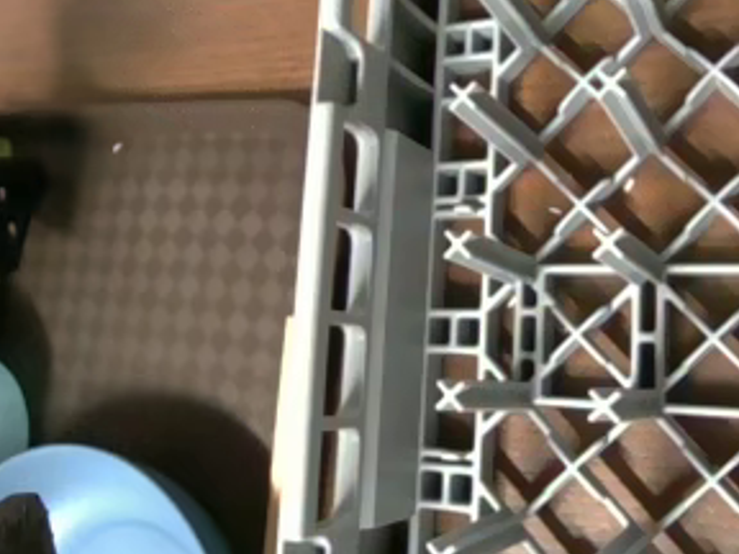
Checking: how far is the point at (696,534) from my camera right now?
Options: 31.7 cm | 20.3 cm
31.7 cm
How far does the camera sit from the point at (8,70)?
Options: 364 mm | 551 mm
551 mm
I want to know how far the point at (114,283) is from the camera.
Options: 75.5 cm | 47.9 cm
47.9 cm
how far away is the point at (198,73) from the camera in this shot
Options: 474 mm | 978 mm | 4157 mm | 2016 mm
474 mm
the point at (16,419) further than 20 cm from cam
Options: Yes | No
Yes
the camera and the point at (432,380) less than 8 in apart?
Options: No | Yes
No
